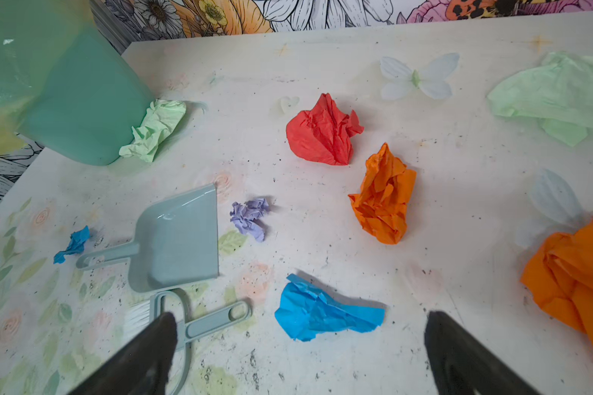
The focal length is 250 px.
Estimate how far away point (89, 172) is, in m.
0.493
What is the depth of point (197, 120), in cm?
46.1
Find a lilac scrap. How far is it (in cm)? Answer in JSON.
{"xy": [246, 212], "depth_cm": 31.2}
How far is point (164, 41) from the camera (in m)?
0.657
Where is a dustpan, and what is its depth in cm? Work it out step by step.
Position in the image: (171, 253)
Endpoints: (141, 215), (166, 289)
Size in the image = sqrt((166 - 141)^2 + (289 - 215)^2) = 78 px
Physical size ≈ 10.8 cm
Distance from the camera = focal length * physical size / size in the image = 250 * 10.8 / 78 = 34.6 cm
